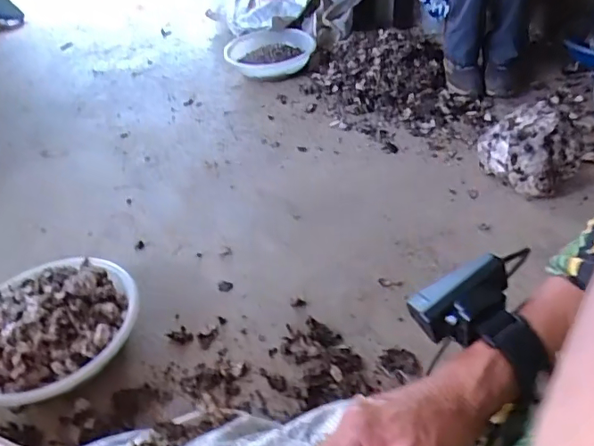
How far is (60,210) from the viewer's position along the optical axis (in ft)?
4.153

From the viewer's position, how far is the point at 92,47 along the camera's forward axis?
207.6 cm

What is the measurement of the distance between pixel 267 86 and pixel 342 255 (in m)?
0.801

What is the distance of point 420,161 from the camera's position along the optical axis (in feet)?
4.285

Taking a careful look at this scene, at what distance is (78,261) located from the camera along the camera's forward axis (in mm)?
1017

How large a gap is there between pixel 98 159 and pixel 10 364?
0.706 m

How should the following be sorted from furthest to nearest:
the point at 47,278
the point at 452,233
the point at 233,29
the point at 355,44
the point at 233,29
the point at 355,44
the point at 452,233
the point at 47,278

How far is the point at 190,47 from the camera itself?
200.0 centimetres

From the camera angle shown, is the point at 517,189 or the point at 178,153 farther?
the point at 178,153

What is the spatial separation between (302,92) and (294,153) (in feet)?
1.080

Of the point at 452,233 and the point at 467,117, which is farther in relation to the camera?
the point at 467,117

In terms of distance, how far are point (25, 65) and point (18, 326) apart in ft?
4.738

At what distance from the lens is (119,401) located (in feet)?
2.789

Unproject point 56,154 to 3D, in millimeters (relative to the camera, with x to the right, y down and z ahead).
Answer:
(-668, -190, 1423)

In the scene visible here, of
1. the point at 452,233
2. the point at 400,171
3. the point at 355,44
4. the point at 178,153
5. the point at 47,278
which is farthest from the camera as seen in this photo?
the point at 355,44

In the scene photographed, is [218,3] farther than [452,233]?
Yes

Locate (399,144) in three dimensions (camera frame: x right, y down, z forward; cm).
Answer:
(27.1, -21.0, 135.9)

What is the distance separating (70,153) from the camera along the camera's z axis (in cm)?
142.0

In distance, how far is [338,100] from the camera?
1555mm

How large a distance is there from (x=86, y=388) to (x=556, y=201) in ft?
3.364

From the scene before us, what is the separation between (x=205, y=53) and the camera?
1956mm

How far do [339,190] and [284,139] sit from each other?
282 millimetres

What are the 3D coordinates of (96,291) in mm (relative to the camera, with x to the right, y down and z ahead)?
(-369, 126, 944)
